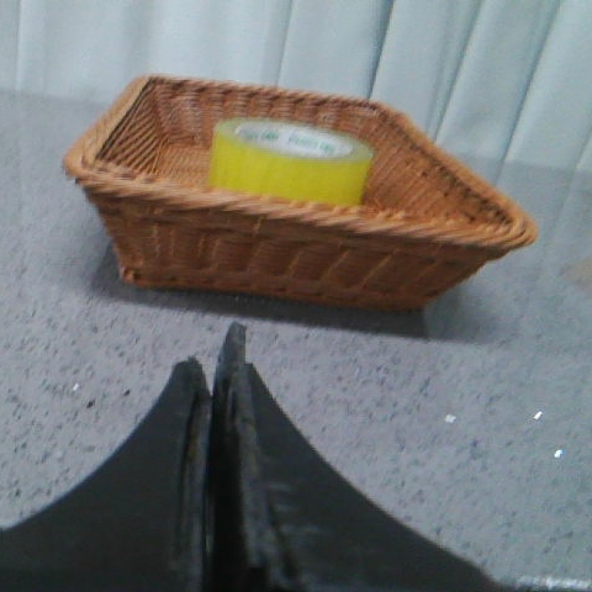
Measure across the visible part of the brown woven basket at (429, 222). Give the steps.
Physical size: about 23.4 cm
Edges: (68, 172), (528, 217)
Apparent size = sqrt((528 - 68)^2 + (217 - 172)^2) = 462 px
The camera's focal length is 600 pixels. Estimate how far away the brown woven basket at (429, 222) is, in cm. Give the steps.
Distance = focal length * physical size / apparent size = 600 * 23.4 / 462 = 30.4 cm
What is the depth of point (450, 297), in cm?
37.4
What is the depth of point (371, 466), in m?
0.229
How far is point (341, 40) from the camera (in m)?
0.714
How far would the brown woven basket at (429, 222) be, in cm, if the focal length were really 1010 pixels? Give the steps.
Distance = focal length * physical size / apparent size = 1010 * 23.4 / 462 = 51.2 cm
